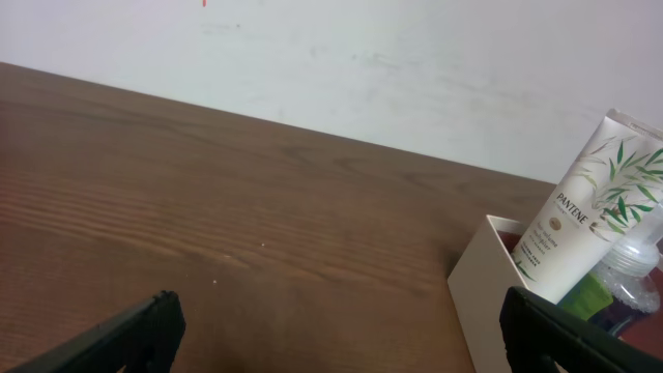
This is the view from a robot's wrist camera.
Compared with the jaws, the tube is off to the right.
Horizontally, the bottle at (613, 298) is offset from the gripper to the right.
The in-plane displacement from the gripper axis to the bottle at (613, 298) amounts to 21.4 cm to the right and 11.6 cm down.
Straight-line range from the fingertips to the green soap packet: 27.3 cm.
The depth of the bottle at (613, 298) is 25.4 cm.
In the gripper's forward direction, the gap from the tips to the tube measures 13.0 cm.
